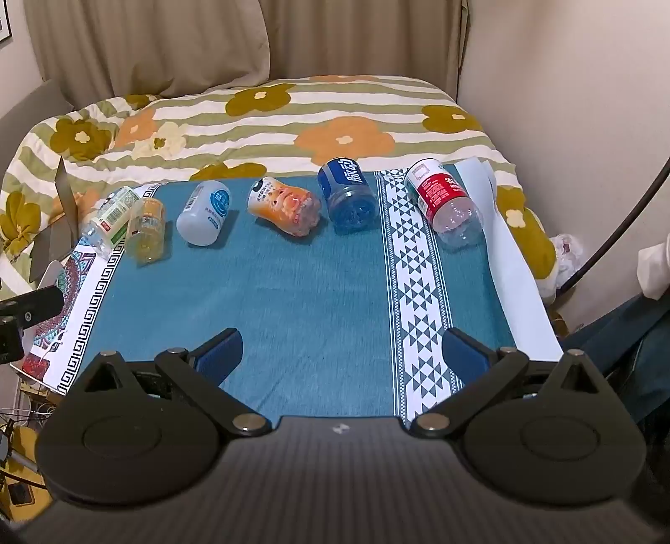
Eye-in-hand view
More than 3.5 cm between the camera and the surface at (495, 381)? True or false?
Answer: True.
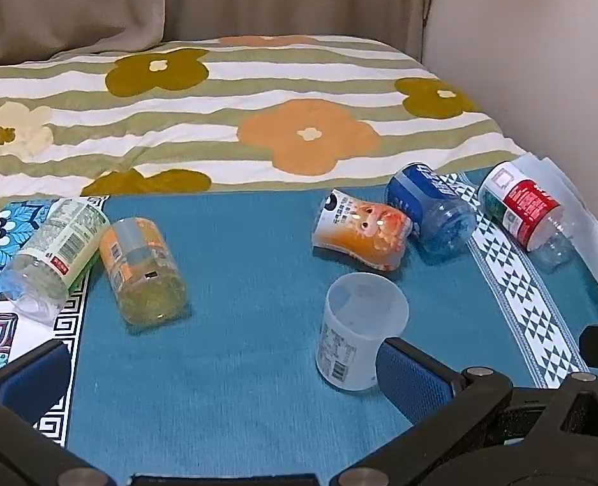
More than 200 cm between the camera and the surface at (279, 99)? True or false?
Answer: False.
